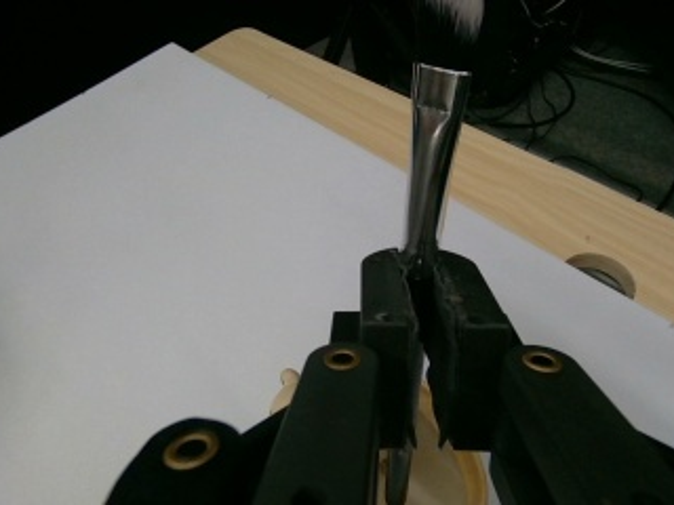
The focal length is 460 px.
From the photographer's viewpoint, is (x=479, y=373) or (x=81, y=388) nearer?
(x=479, y=373)

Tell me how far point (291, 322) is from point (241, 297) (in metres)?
0.045

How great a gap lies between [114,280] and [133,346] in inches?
2.56

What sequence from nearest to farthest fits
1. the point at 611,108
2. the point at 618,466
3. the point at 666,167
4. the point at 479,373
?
the point at 618,466 < the point at 479,373 < the point at 666,167 < the point at 611,108

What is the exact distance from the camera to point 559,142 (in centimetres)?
131.9

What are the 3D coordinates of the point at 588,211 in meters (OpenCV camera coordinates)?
(0.194, -0.032, 0.339)

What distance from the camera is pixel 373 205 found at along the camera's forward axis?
352mm

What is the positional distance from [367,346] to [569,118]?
1530mm

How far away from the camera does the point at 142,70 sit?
0.544 m

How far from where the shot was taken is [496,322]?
7.2 cm

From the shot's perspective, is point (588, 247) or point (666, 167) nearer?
point (588, 247)

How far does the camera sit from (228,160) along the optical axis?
1.371 feet

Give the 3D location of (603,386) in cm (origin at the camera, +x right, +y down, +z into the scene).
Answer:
(14.8, 7.4, 24.3)

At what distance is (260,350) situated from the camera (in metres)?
0.297

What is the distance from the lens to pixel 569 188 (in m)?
0.356

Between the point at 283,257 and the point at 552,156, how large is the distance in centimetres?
119.4

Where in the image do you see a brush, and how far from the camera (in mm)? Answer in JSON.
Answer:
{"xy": [434, 169], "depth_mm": 86}

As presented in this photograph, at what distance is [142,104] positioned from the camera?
502 millimetres
